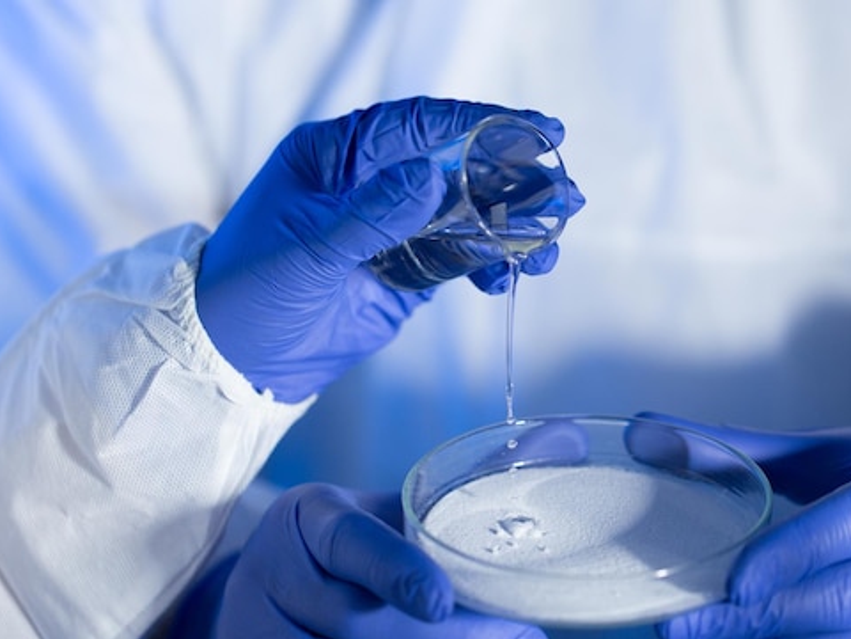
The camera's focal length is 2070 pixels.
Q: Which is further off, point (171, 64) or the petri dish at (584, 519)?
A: point (171, 64)
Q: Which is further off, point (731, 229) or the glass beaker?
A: point (731, 229)
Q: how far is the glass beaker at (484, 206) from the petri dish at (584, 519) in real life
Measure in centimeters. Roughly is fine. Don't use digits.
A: ten centimetres
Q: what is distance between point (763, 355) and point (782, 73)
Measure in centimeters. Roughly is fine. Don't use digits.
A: ten centimetres
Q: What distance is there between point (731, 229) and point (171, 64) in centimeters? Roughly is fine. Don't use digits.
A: twenty-one centimetres
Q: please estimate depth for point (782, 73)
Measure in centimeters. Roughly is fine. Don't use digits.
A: seventy-six centimetres
